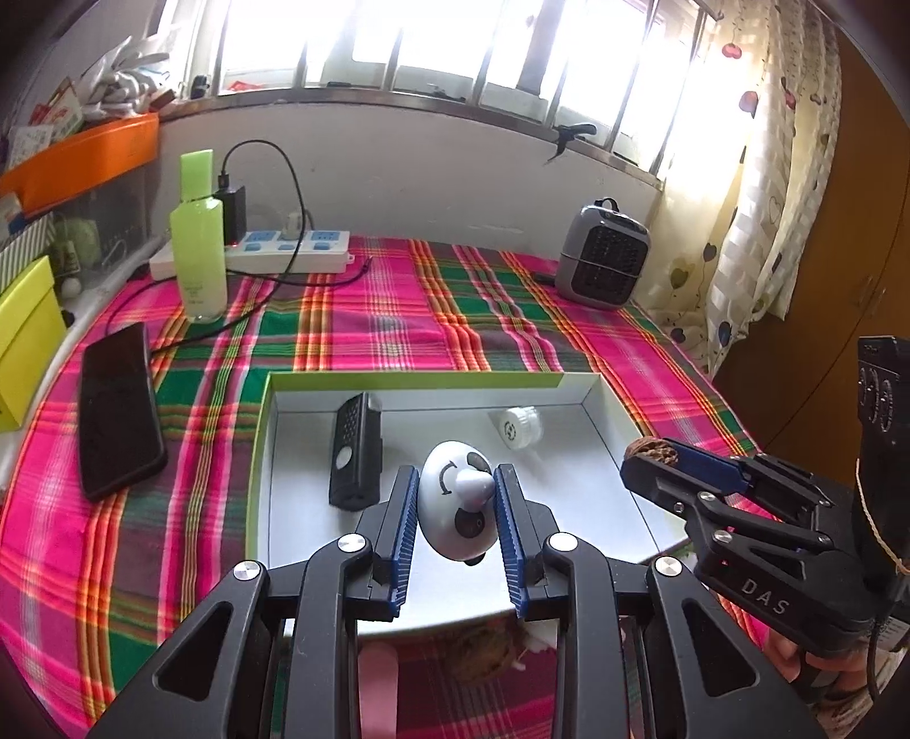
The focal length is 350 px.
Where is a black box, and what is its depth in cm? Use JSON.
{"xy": [356, 452], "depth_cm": 17.3}
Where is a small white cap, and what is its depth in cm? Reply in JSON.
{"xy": [516, 428], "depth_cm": 22.1}
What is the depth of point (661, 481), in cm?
13.3
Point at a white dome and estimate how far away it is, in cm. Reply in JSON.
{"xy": [453, 501], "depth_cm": 10.9}
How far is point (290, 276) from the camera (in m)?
0.338
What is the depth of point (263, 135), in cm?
36.4
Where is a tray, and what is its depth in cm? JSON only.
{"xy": [259, 455], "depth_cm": 15.6}
